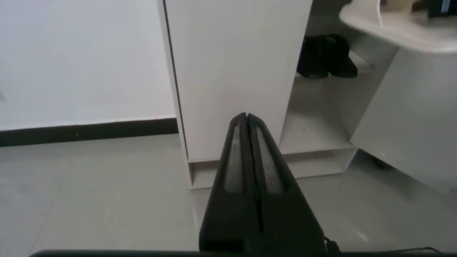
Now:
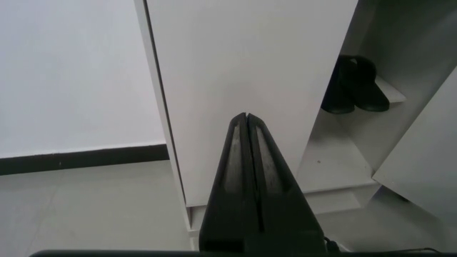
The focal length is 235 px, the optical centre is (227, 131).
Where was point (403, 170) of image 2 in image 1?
[372, 130]
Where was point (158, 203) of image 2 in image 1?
[165, 168]
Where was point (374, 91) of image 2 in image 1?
[347, 62]
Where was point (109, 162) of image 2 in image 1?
[121, 134]
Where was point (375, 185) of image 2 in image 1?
[352, 148]
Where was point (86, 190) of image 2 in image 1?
[101, 157]
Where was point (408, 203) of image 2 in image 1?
[383, 168]
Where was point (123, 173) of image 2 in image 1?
[133, 143]
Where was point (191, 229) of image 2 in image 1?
[192, 187]
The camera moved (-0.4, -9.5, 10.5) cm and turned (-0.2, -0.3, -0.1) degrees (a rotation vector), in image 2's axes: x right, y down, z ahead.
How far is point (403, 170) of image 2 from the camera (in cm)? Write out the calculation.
Same point in image 1: (372, 130)
Lens distortion: small
Corrected for the turn = (372, 130) rotated by (0.2, 0.3, 0.1) degrees = (374, 129)
Disparity in y = 129 - 170 = -41 px
Pixels from centre = 129 - 131 = -2 px
Depth = (focal length * move down - pixels from centre * move ahead) / disparity = (235 * (-9.5) - (-2) * 10.5) / (-41) = (-2232.5 - (-21)) / (-41) = -2211.5 / (-41) = 53.9 cm
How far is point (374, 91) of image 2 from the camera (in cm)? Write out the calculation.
Same point in image 1: (347, 62)
Lens distortion: small
Corrected for the turn = (347, 62) rotated by (0.2, 0.3, 0.1) degrees = (349, 61)
Disparity in y = 61 - 91 = -30 px
Pixels from centre = 61 - 131 = -70 px
Depth = (focal length * move down - pixels from centre * move ahead) / disparity = (235 * (-9.5) - (-70) * 10.5) / (-30) = (-2232.5 - (-735)) / (-30) = -1497.5 / (-30) = 49.9 cm
